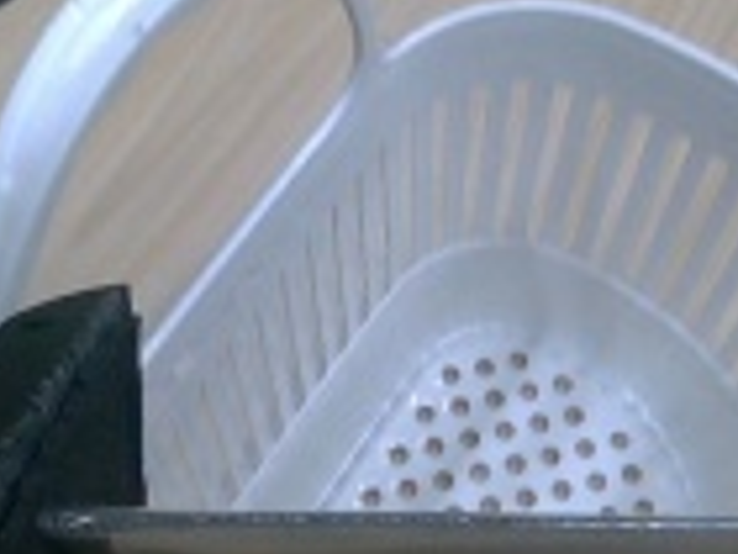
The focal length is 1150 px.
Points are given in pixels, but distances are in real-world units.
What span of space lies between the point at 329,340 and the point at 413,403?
0.142 ft

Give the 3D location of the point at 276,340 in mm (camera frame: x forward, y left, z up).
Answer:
(209, 17, -12)

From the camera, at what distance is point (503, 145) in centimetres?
22.9

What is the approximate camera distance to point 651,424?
26.5 cm

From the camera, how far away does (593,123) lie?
21.9cm

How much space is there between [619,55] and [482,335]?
93 mm

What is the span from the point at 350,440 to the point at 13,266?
144 mm

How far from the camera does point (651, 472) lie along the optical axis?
0.855 ft

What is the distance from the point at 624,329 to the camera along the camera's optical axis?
0.853 feet

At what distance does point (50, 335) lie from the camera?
0.09 meters

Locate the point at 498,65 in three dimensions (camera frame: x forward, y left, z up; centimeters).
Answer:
(21.0, -2.4, 3.8)

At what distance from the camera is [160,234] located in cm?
30.2

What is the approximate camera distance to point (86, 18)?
127 mm

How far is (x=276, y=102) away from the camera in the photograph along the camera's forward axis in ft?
1.06

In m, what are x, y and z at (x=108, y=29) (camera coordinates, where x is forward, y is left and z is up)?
(0.127, 0.029, 0.027)
